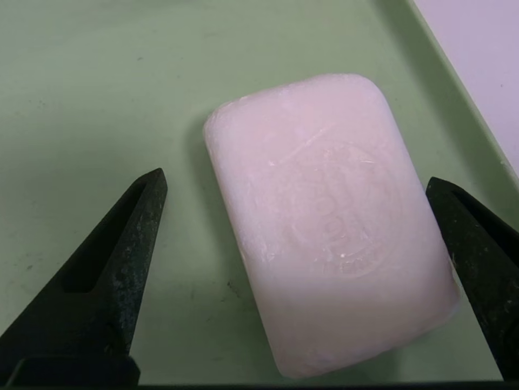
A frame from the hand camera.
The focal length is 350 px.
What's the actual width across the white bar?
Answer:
From the image, the width of the white bar is estimated at 0.057 meters.
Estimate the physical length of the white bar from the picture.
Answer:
The estimate for the length of the white bar is 0.081 meters.
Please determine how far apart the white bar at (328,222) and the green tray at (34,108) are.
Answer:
Going straight from the white bar to the green tray covers 0.112 meters.
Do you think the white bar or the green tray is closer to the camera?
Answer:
Of the white bar and the green tray, the shallower in depth is the white bar.
